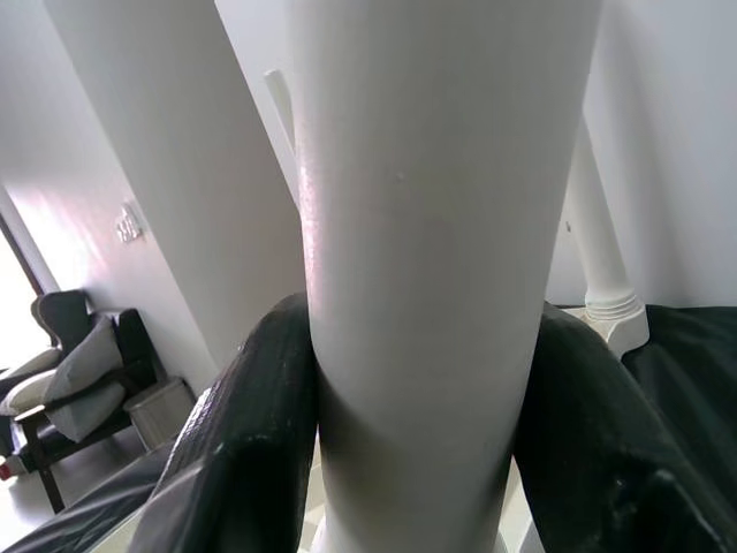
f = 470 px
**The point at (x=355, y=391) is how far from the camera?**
around 6.5cm

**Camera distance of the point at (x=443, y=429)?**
around 6.4cm

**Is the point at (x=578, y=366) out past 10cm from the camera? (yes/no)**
no

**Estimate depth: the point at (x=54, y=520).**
around 62.1cm

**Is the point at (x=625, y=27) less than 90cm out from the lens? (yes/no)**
yes

